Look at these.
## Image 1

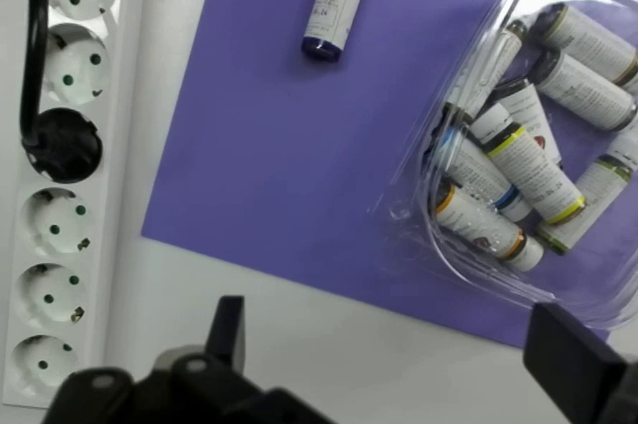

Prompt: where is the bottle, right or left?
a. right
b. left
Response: a

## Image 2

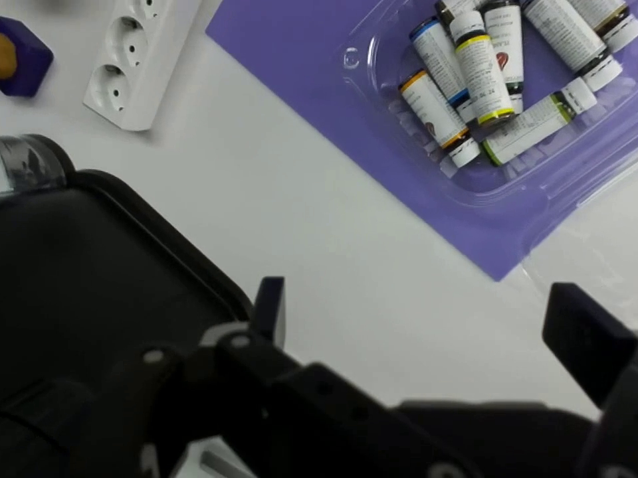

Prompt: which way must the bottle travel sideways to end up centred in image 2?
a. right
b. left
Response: b

